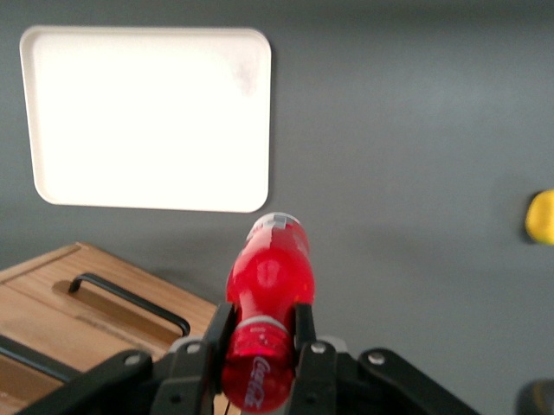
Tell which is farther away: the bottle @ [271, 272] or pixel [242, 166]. pixel [242, 166]
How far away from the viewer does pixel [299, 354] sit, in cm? 11.6 cm
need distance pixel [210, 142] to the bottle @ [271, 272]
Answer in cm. 39.1 cm
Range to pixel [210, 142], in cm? 51.0 cm
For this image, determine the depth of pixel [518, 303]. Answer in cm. 53.8 cm
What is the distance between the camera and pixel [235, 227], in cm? 53.4 cm
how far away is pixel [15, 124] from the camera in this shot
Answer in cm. 51.8 cm
